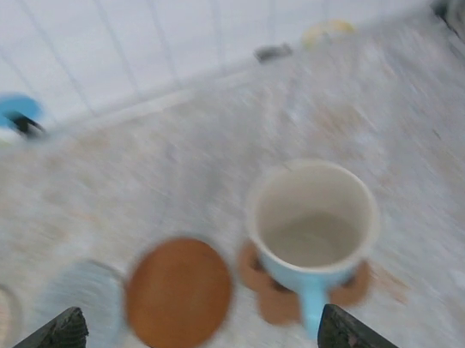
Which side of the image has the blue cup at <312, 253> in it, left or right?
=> Right
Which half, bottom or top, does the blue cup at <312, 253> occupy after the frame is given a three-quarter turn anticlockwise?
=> Bottom
